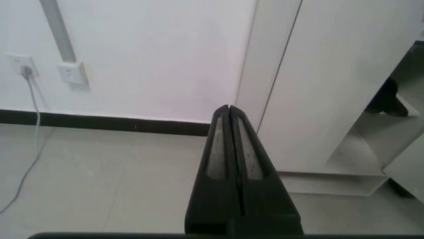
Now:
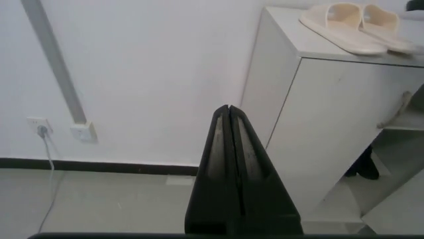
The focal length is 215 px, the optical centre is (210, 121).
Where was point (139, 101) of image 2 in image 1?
[135, 34]
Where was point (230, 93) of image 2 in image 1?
[236, 23]
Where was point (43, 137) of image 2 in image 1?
[27, 79]
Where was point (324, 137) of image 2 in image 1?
[353, 30]
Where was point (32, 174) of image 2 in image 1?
[16, 130]
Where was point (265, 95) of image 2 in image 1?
out of view
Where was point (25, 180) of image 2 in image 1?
[8, 135]
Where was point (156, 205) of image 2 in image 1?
[153, 163]
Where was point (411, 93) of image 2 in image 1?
out of view
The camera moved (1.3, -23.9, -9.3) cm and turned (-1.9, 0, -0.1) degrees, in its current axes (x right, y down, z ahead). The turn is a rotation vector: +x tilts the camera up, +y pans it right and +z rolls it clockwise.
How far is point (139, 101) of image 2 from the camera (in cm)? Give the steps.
Same point in image 1: (135, 34)
Lens distortion: small
Without the rotation = (135, 34) rotated by (1.9, 0, 0.1) degrees = (134, 25)
Disparity in y = 25 - 101 = -76 px
Pixels from centre = 25 - 121 = -96 px
Depth = (focal length × move down - pixels from centre × move ahead) / disparity = (215 × (-23.9) - (-96) × (-9.3)) / (-76) = (-5138.5 - 892.8) / (-76) = -6031.3 / (-76) = 79.4 cm
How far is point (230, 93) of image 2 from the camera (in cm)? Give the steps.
Same point in image 1: (236, 23)
Lens distortion: small
Without the rotation = (236, 23) rotated by (1.9, 0, 0.1) degrees = (237, 14)
Disparity in y = 14 - 93 = -79 px
Pixels from centre = 14 - 121 = -107 px
Depth = (focal length × move down - pixels from centre × move ahead) / disparity = (215 × (-23.9) - (-107) × (-9.3)) / (-79) = (-5138.5 - 995.1) / (-79) = -6133.6 / (-79) = 77.6 cm
